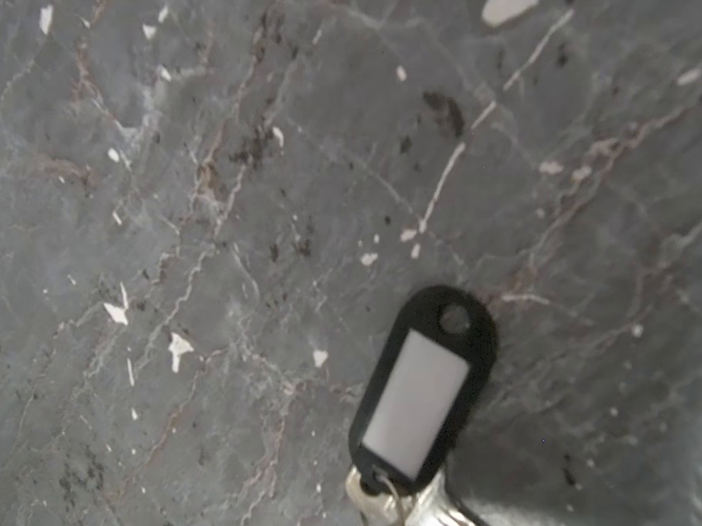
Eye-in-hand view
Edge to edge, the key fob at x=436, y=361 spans 0.02 m.
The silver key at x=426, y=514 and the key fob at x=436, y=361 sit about 0.04 m from each other.
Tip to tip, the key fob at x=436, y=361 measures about 0.05 m.
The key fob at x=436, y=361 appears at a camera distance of 0.10 m.
